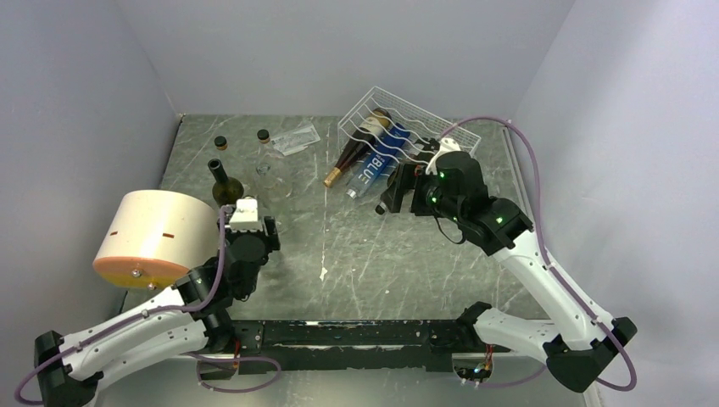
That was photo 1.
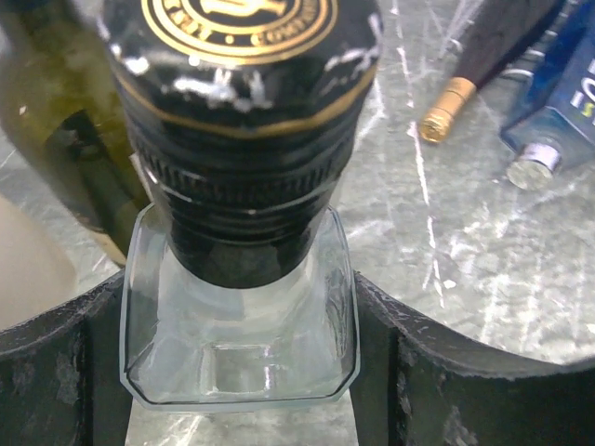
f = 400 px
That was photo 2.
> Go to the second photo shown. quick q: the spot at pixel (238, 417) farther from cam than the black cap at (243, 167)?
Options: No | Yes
Yes
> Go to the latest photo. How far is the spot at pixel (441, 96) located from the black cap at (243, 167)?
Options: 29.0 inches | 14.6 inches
14.6 inches
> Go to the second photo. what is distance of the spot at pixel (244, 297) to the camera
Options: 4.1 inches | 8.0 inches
4.1 inches
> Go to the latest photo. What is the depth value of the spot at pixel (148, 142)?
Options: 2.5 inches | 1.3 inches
2.5 inches
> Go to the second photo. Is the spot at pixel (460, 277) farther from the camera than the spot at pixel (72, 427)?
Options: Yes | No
Yes
